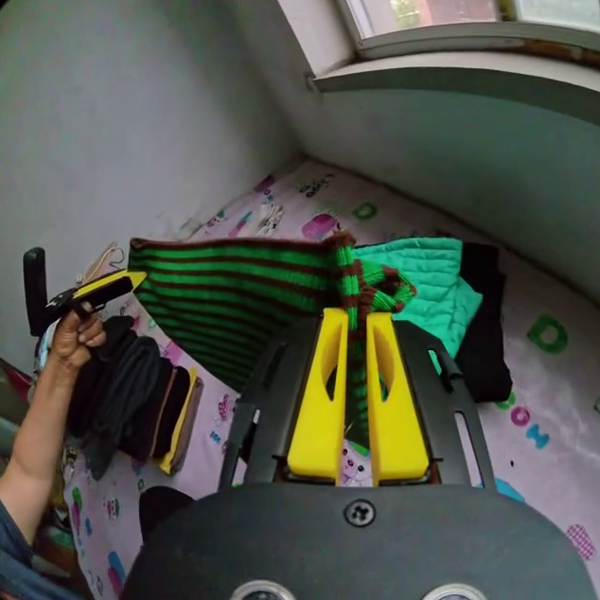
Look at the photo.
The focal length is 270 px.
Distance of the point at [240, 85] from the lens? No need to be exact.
99 cm
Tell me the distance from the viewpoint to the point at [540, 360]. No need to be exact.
35 cm
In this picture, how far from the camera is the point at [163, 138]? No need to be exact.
101 cm
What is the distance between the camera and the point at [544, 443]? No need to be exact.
27 cm
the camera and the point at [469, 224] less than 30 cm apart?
no
